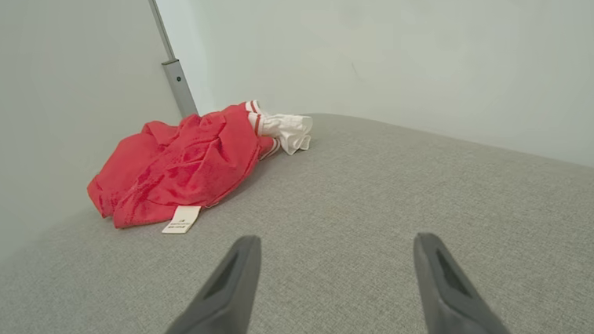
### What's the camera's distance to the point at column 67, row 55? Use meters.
0.951

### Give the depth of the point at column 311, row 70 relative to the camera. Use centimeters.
82.5

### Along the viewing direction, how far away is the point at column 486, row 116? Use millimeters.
554

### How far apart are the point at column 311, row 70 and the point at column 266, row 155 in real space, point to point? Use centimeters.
42.4

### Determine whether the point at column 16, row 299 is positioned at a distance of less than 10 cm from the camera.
No

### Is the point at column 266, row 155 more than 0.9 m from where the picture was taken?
No

